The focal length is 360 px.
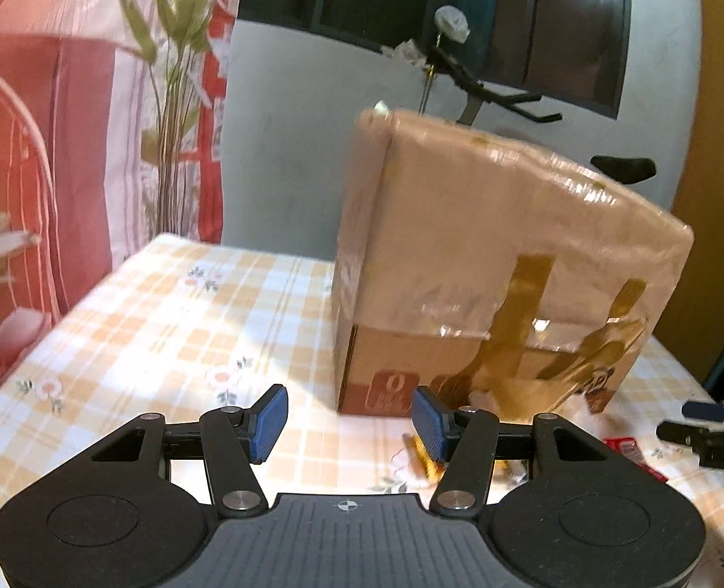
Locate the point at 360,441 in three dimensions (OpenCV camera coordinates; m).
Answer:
(-0.001, 0.112, 0.263)

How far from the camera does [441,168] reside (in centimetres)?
19.0

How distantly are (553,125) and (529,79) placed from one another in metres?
0.317

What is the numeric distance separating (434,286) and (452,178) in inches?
2.73

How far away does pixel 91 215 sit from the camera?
37.9cm

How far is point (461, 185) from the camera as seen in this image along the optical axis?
19.5cm

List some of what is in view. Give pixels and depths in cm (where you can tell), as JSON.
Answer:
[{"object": "tall cardboard box", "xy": [493, 279], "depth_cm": 22.7}, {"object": "plant", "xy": [171, 103], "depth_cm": 49.7}, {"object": "yellow snack packet", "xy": [425, 459]}, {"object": "checked tablecloth", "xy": [162, 327], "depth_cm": 33.3}, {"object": "red packet", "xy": [630, 452]}, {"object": "red curtain", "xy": [64, 147], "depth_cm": 28.8}]

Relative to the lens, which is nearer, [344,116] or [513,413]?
[513,413]

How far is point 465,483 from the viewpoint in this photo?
6.4 cm

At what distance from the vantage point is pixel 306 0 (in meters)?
1.084

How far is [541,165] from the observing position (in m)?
0.191

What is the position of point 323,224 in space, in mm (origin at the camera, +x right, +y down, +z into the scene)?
(-158, -289, 1496)

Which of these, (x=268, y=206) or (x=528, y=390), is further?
(x=268, y=206)

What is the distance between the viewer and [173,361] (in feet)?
0.974

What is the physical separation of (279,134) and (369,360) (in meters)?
1.112

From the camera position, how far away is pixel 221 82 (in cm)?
64.2

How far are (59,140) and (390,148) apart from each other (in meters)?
0.376
